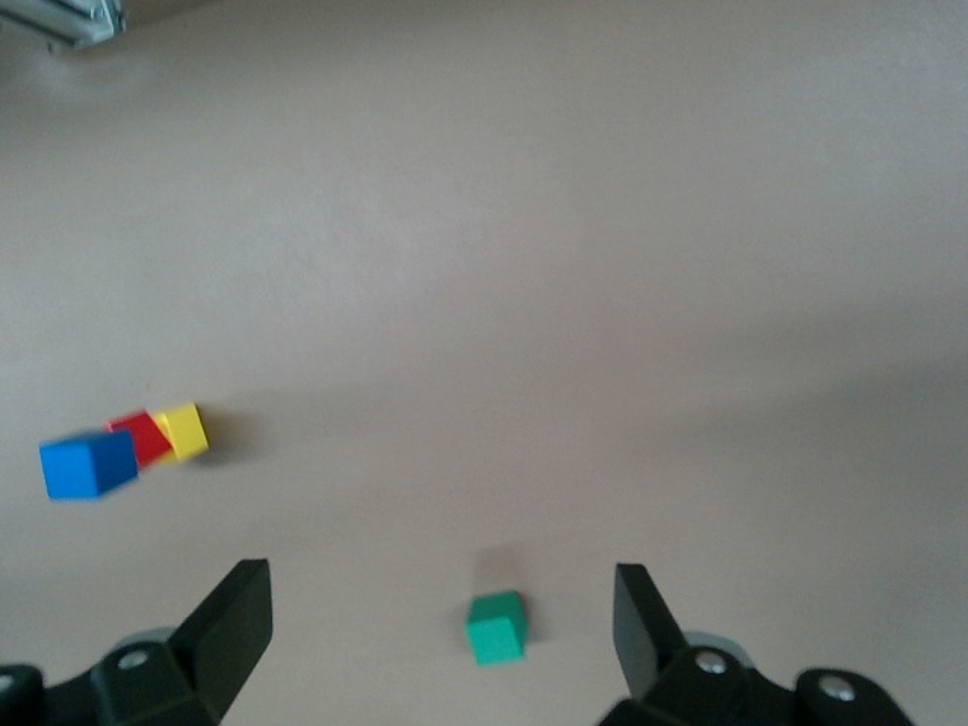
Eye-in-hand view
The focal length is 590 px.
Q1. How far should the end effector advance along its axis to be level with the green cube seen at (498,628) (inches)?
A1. Around 14.7in

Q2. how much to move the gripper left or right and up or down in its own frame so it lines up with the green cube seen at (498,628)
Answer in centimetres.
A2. 2.4cm to the right and 23.9cm down

